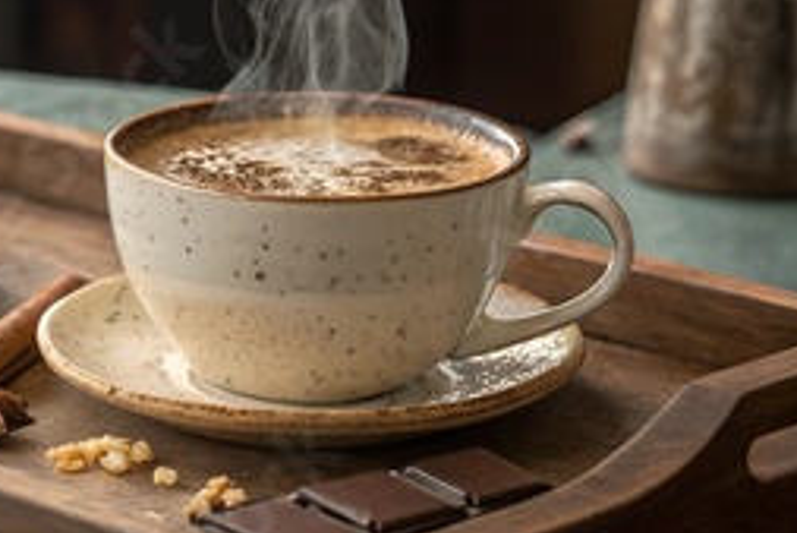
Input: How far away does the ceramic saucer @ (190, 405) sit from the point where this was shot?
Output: Roughly 109.7 centimeters
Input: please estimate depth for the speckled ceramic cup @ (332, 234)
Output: Roughly 107.8 centimeters
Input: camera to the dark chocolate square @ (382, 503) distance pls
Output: Roughly 102.4 centimeters
